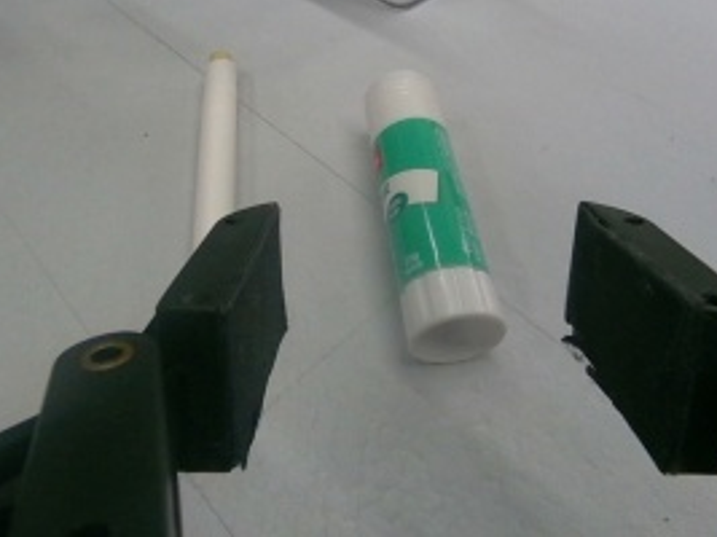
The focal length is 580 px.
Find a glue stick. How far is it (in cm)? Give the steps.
Location: (428, 221)
Opposite edges: (386, 224), (468, 209)
Span in the image = sqrt((468 - 386)^2 + (224 - 209)^2) = 83 px
Physical span: about 2.3 cm
Depth = focal length * physical span / span in the image = 580 * 2.3 / 83 = 16.1 cm
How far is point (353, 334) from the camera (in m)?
0.163
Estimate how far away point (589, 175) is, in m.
0.198
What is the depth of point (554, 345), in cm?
15.9
